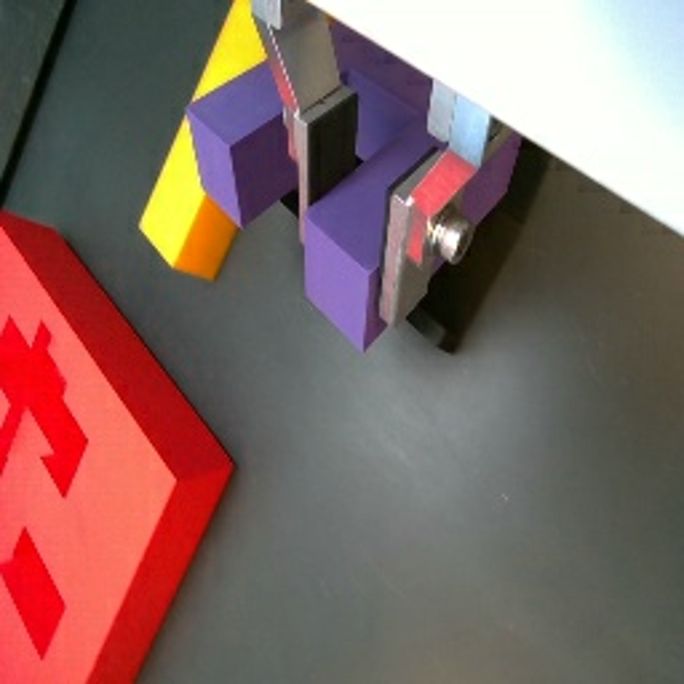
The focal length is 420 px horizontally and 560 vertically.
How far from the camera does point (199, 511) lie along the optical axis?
0.251m

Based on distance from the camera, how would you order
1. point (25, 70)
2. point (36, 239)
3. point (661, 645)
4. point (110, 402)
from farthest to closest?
point (25, 70)
point (36, 239)
point (110, 402)
point (661, 645)

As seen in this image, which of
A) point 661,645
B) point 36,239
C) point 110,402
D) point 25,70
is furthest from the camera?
point 25,70

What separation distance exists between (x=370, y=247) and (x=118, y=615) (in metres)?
0.211

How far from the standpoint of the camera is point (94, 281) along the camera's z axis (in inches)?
12.60

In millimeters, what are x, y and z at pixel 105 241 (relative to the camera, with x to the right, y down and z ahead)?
(-179, -61, 326)

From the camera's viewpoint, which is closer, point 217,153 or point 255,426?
point 217,153

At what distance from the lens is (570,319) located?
0.645 ft

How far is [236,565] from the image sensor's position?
262 mm

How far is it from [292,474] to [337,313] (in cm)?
11.6

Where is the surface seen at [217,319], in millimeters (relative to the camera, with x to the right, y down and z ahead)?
(-77, -13, 278)

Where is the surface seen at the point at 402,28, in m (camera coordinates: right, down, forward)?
(0.012, -0.044, 0.076)

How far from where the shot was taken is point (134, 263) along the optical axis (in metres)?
0.312

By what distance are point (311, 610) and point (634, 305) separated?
0.667ft

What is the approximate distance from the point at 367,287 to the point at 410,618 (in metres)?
0.147

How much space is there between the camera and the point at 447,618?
210 millimetres

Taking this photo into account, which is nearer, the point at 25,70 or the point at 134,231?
the point at 134,231

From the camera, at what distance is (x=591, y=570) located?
187 mm

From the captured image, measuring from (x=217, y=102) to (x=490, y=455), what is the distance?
0.179 meters

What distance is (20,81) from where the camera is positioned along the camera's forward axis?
359 millimetres

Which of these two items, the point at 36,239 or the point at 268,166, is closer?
the point at 268,166

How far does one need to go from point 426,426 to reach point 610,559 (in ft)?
0.301

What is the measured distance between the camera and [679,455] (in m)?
0.177
